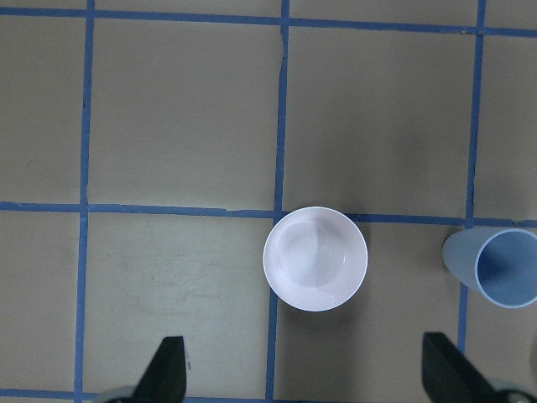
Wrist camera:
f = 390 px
fingertip distance (the blue cup located at 502,269) ... 38 centimetres.
